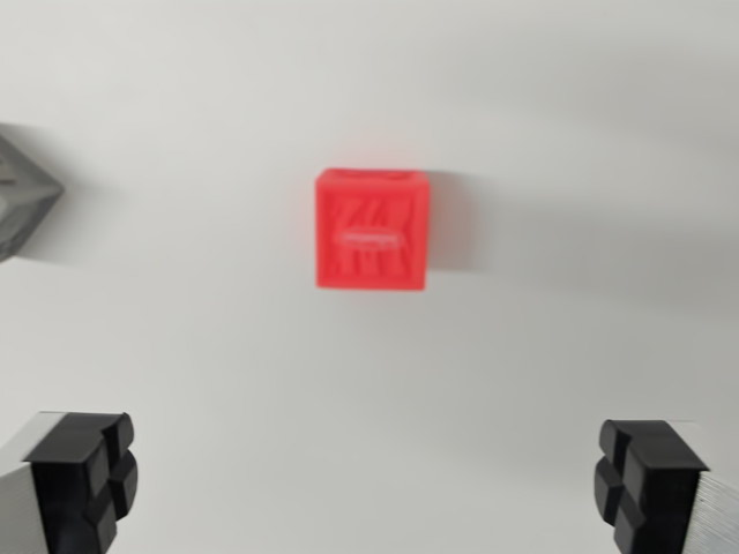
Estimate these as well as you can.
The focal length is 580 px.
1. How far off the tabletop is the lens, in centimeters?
Roughly 32.7 centimeters.
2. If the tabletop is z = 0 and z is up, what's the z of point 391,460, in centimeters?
Roughly 0.0 centimeters.
